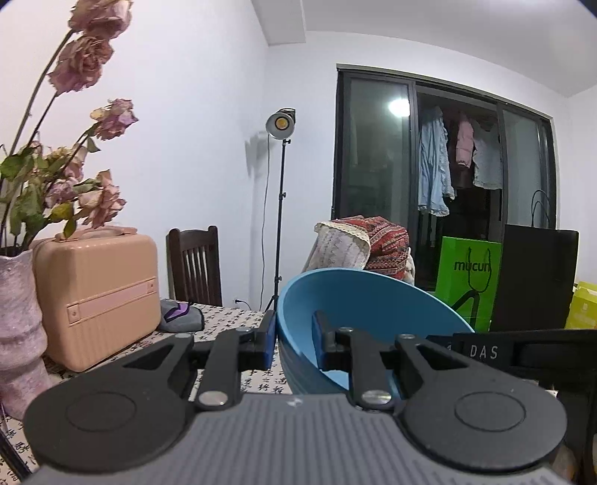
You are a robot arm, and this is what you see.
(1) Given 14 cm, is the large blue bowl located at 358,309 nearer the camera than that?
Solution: no
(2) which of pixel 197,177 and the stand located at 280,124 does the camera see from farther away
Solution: the stand located at 280,124
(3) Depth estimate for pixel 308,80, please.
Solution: 204.2 cm
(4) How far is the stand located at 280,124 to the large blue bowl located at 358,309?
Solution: 176.8 cm
